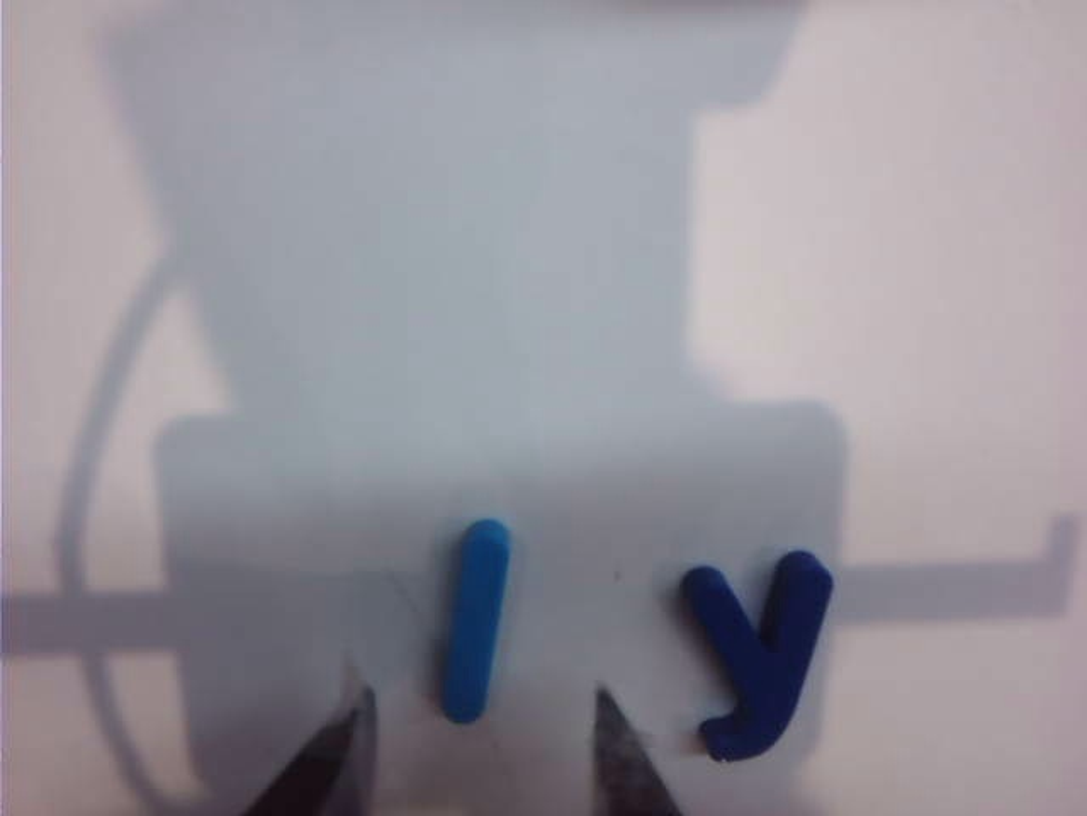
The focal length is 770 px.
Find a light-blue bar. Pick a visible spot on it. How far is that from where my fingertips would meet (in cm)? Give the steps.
Where the fingertips would meet: pixel (481, 706), depth ≈ 9.6 cm
Light-blue bar: pixel (473, 621), depth ≈ 12.1 cm
Forward = object depth - fingertip depth = 12.1 - 9.6 = 2.5 cm
Right of the fingertips ≈ -0.4 cm
Down from the fingertips ≈ -0.3 cm
Straight-line distance = sqrt(forward^2 + right^2 + down^2) = sqrt(2.5^2 + (-0.4)^2 + (-0.3)^2) = 2.5 cm
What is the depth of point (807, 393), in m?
0.122
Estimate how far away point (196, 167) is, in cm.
10.9
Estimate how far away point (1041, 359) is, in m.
0.124
